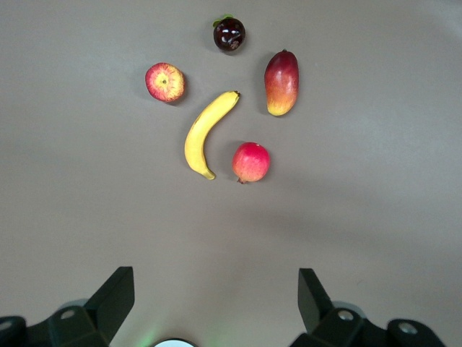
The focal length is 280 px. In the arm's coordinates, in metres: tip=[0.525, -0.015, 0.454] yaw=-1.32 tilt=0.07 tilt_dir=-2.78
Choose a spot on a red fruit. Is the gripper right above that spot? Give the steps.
Red fruit: at (250, 159)
Where the gripper would land: (227, 172)
Gap right in the picture ≈ 0.048 m
Gap up in the picture ≈ 0.034 m
Picture right, in the arm's axes = (cos(yaw), sin(yaw)) = (cos(-1.32), sin(-1.32)) = (0.248, -0.969)
Picture up, in the arm's axes = (-sin(yaw), cos(yaw)) = (0.969, 0.248)
Move = gap right × picture right + gap up × picture up = 0.048 × (0.248, -0.969) + 0.034 × (0.969, 0.248) = (0.045, -0.038) m
Goal = tip + move = (0.525, -0.015) + (0.045, -0.038) = (0.570, -0.053) m
Length of the move = √(0.045² + (-0.038)²) = 0.059 m
Lined up (within 0.02 m)? 0.059 ≥ 0.02, so no
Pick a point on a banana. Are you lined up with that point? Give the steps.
Banana: at (224, 104)
Where the gripper would land: (227, 172)
Gap right in the picture ≈ -0.003 m
Gap up in the picture ≈ 0.142 m
Picture right, in the arm's axes = (cos(yaw), sin(yaw)) = (cos(-1.32), sin(-1.32)) = (0.248, -0.969)
Picture up, in the arm's axes = (-sin(yaw), cos(yaw)) = (0.969, 0.248)
Move = gap right × picture right + gap up × picture up = -0.003 × (0.248, -0.969) + 0.142 × (0.969, 0.248) = (0.137, 0.038) m
Goal = tip + move = (0.525, -0.015) + (0.137, 0.038) = (0.662, 0.023) m
Length of the move = √(0.137² + 0.038²) = 0.142 m
Lined up (within 0.02 m)? 0.142 ≥ 0.02, so no
